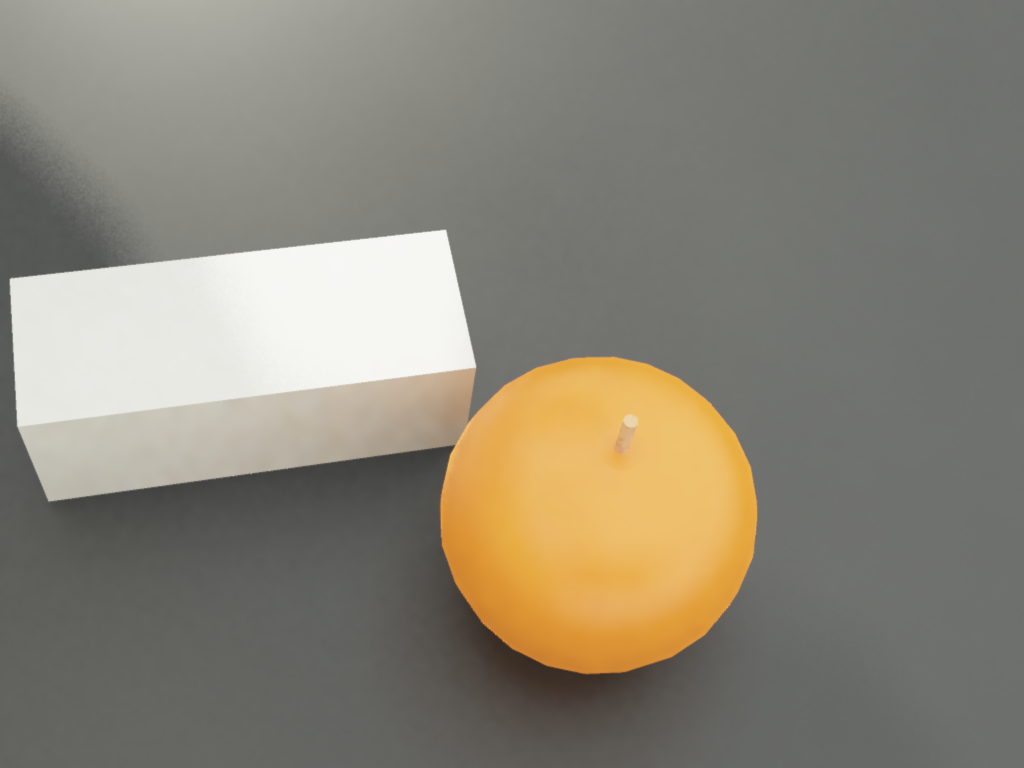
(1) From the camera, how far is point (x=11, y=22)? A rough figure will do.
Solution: roughly 36 cm
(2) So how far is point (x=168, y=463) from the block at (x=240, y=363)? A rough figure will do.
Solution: roughly 3 cm
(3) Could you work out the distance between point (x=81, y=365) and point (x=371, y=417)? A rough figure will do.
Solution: roughly 6 cm
